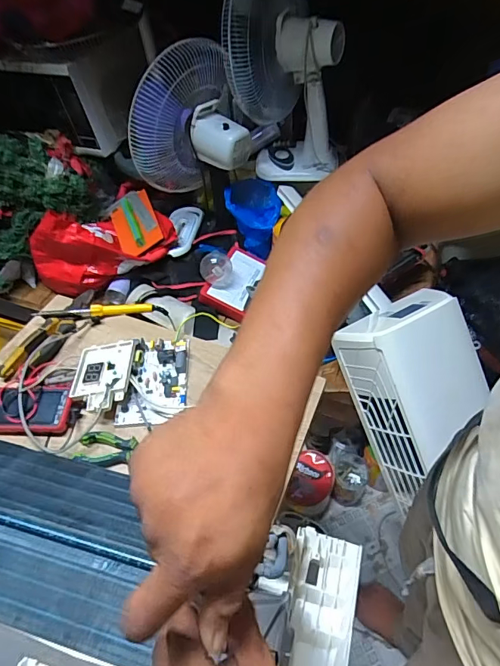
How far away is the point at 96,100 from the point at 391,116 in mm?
996

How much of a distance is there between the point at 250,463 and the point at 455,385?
809 mm

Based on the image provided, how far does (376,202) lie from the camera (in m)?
0.322

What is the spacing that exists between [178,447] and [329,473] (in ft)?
3.516

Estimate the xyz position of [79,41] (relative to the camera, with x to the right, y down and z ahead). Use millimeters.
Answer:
(-495, -850, 1253)

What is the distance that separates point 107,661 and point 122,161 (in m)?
1.473

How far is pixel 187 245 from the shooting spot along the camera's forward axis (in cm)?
142.7

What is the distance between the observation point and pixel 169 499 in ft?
0.810

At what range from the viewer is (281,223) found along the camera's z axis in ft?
4.492

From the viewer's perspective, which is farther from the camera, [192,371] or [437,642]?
[192,371]

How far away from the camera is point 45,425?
2.339 ft

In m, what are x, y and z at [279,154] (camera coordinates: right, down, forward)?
(0.101, -0.608, 1.443)

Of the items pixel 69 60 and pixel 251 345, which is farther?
pixel 69 60

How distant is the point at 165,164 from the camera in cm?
129.3

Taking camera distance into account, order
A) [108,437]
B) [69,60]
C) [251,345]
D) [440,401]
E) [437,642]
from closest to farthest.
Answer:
[251,345]
[437,642]
[108,437]
[440,401]
[69,60]

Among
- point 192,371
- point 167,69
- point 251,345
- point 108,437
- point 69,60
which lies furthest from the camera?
point 69,60

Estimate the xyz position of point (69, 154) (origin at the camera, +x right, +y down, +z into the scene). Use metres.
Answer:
(-0.574, -0.573, 1.390)

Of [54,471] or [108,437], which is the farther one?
[108,437]

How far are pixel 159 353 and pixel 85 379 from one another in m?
0.131

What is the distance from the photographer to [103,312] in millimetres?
890

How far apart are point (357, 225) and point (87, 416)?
0.599 m

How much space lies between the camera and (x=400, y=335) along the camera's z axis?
2.960ft

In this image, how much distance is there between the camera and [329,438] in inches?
52.96
